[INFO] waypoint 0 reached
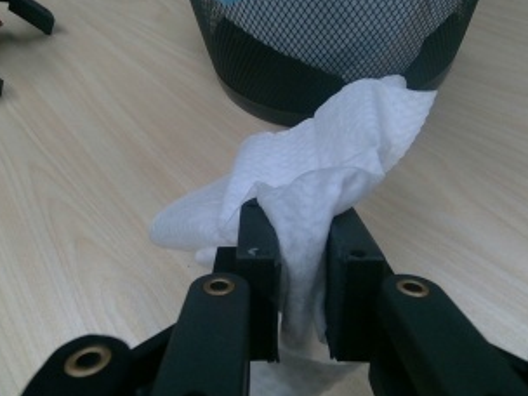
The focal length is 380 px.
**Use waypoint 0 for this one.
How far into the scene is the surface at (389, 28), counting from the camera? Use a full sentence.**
The surface at (389, 28) is at a depth of 19.9 cm.

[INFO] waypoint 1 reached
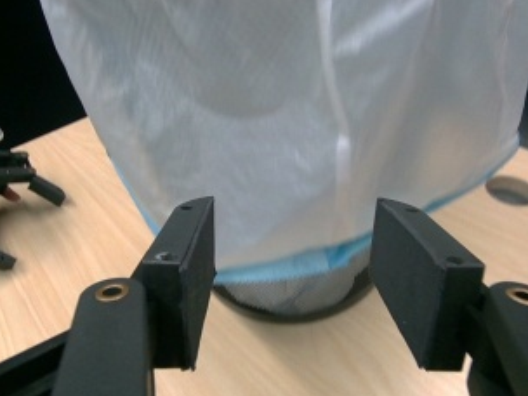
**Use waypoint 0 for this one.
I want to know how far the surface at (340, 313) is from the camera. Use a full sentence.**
Seen from the camera, the surface at (340, 313) lies at a depth of 7.6 cm.

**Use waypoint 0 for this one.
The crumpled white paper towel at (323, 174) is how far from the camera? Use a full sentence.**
Seen from the camera, the crumpled white paper towel at (323, 174) lies at a depth of 9.3 cm.

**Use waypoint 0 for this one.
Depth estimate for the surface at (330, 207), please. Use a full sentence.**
Relative to the camera, the surface at (330, 207) sits at a depth of 8.9 cm.

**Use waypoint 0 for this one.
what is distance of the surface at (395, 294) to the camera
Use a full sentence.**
Relative to the camera, the surface at (395, 294) sits at a depth of 6.8 cm.

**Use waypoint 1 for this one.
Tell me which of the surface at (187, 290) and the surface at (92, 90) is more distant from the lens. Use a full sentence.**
From the camera's viewpoint, the farther of the surface at (187, 290) and the surface at (92, 90) is the surface at (92, 90).

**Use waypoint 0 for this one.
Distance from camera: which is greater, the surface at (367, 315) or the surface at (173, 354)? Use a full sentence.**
Depth comparison of the surface at (367, 315) and the surface at (173, 354): the farther is the surface at (367, 315).

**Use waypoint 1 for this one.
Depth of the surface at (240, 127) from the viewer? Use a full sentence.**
The z-distance from the camera to the surface at (240, 127) is 16.2 cm.

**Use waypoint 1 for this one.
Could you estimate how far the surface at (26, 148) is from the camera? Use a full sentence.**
The surface at (26, 148) is at a depth of 54.7 cm.

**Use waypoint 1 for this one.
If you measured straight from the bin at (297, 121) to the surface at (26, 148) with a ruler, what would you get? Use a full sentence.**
The actual distance between the bin at (297, 121) and the surface at (26, 148) is close to 53.6 cm.

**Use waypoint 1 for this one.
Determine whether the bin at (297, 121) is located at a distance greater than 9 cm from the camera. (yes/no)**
Yes.

